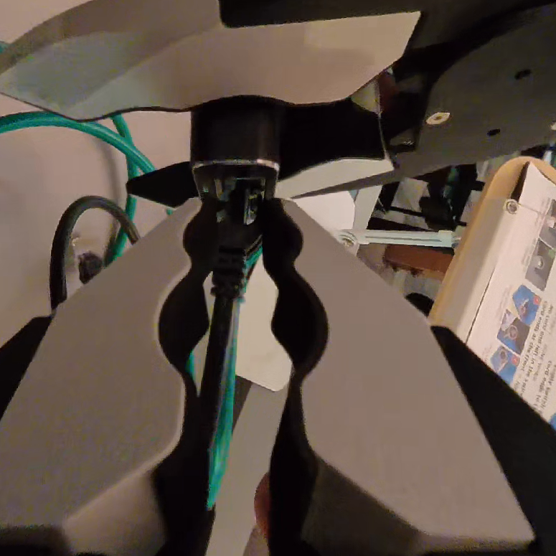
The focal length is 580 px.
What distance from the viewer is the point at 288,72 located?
0.125 m

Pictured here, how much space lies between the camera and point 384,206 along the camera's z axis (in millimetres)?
2499

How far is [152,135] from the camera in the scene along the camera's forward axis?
36.1cm

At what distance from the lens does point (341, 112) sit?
17.8 centimetres

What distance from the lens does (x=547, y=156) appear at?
199.6 centimetres

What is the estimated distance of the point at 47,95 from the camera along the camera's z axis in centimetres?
12.3

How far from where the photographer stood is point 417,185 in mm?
3131

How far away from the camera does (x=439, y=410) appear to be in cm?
8.1

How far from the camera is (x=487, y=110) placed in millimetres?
155
